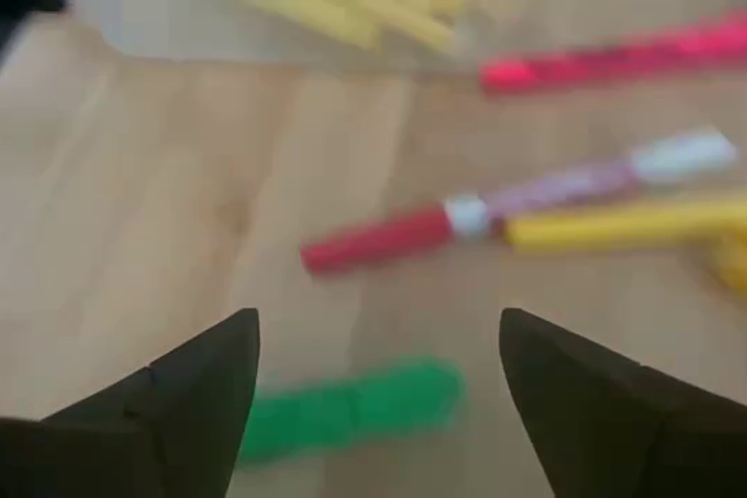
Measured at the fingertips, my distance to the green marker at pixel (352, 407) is 2.1 centimeters.
